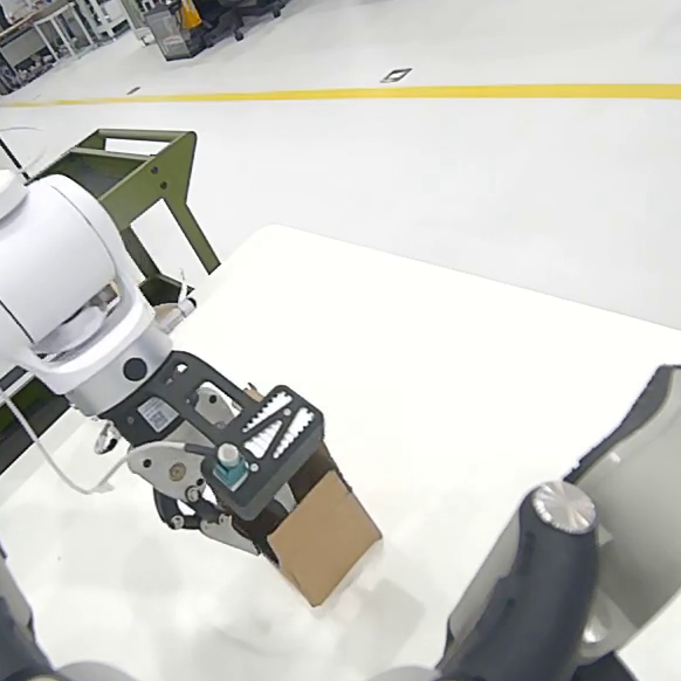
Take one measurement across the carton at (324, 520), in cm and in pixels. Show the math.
Physical size ~ 7.8 cm
Endpoints: (280, 570), (351, 491)
Size in the image = sqrt((351 - 280)**2 + (570 - 491)**2) = 106 px
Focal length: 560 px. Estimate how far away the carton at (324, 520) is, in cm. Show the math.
Depth = focal length * physical size / size in the image = 560 * 7.8 / 106 = 41.2 cm
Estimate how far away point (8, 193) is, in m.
0.307
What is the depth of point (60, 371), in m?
0.329
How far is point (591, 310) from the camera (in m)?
0.518
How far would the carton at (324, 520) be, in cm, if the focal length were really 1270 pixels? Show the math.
Depth = focal length * physical size / size in the image = 1270 * 7.8 / 106 = 93.5 cm
